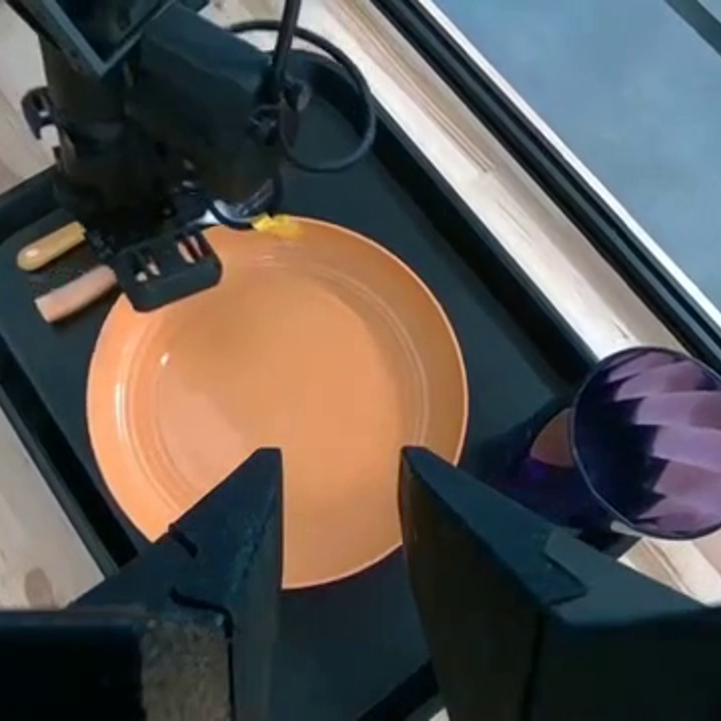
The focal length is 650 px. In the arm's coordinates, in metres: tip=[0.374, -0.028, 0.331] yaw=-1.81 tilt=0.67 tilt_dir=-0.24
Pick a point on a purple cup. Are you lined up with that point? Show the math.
Purple cup: pixel (655, 451)
Spot straight below the gripper: (304, 543)
Gap right in the picture ≈ 0.185 m
Gap up in the picture ≈ 0.043 m
Picture right, in the arm's axes = (cos(yaw), sin(yaw)) = (cos(-1.81), sin(-1.81)) = (-0.237, -0.972)
Picture up, in the arm's axes = (-sin(yaw), cos(yaw)) = (0.972, -0.237)
Move = gap right * picture right + gap up * picture up = 0.185 * (-0.237, -0.972) + 0.043 * (0.972, -0.237) = (-0.002, -0.190) m
Target = tip + move = (0.374, -0.028) + (-0.002, -0.190) = (0.372, -0.218) m
Distance to move = sqrt((-0.002)^2 + (-0.190)^2) = 0.190 m
Lined up (within 0.02 m)? 0.190 >= 0.02, so no
